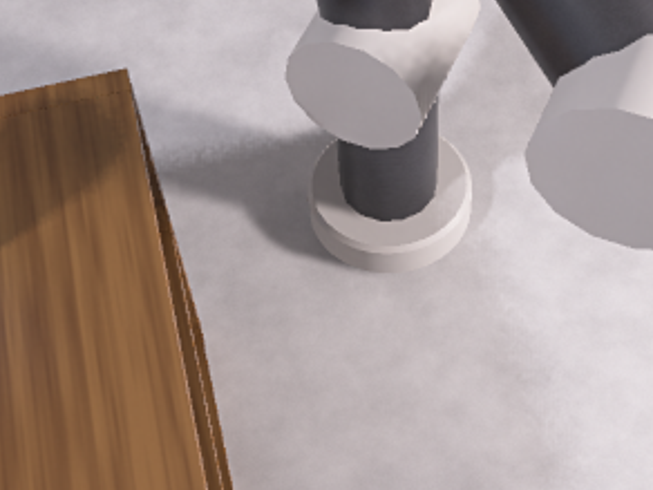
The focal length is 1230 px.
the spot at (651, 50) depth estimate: 55.2 cm.
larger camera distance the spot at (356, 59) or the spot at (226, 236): The spot at (226, 236).
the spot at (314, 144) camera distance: 103.5 cm.
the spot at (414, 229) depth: 93.7 cm.
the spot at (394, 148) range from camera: 87.1 cm.
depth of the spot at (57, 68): 110.4 cm.
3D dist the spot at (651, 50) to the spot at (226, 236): 49.6 cm.
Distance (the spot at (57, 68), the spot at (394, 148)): 38.3 cm.
